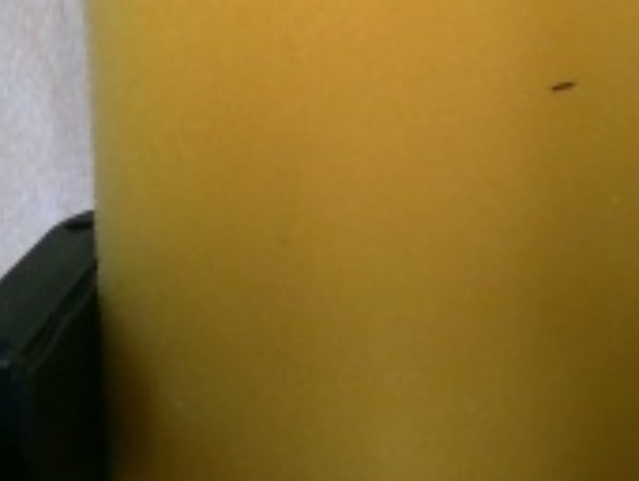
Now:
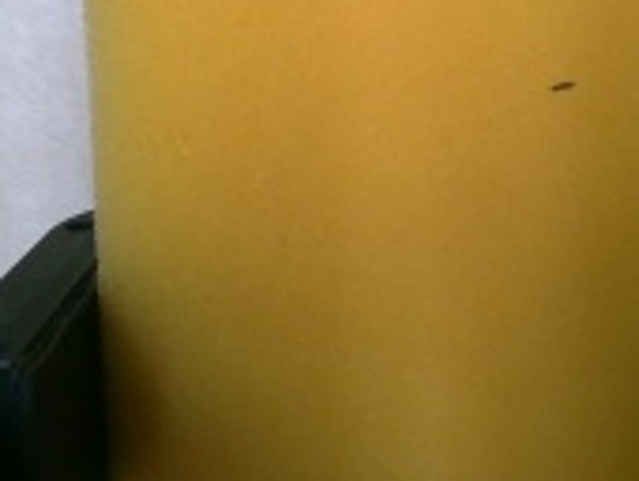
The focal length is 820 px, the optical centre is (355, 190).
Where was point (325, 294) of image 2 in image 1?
moved
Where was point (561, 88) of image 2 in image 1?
moved
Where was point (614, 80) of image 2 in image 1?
moved
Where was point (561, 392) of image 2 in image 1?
moved
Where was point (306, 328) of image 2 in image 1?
moved
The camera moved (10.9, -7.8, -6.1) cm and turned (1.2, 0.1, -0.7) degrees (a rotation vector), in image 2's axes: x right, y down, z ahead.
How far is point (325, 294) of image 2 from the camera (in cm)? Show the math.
Match in image 1: it moved, so can't triangulate
Depth ≈ 6.4 cm
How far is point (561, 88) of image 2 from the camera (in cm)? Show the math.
Match in image 1: it moved, so can't triangulate
Depth ≈ 6.1 cm
